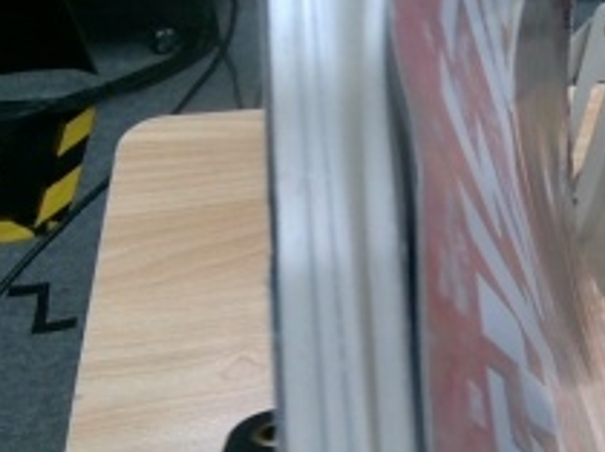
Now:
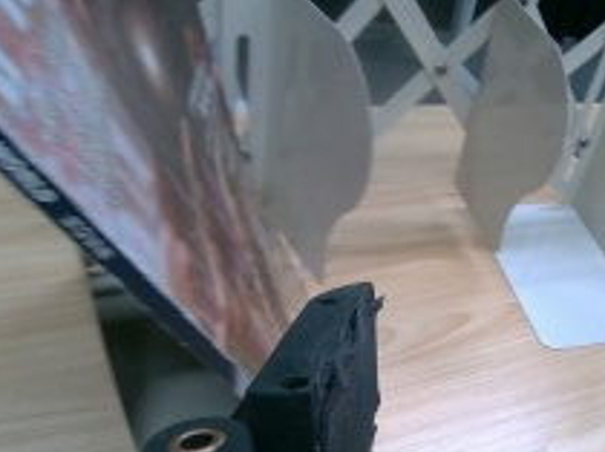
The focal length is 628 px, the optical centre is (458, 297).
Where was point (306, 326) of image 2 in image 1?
on the gripper
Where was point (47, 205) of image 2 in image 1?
moved
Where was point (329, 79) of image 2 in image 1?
out of view
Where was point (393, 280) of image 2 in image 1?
out of view
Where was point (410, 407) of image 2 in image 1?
out of view
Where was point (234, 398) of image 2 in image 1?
out of view
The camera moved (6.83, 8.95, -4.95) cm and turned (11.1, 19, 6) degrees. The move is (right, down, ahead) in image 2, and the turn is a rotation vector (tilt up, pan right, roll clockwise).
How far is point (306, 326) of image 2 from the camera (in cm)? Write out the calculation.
Match in image 1: it moves with the camera, so can't triangulate
Depth by eye ≈ 8.5 cm
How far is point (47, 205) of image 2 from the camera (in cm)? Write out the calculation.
Match in image 1: it moved, so can't triangulate
Depth by eye ≈ 11.5 cm
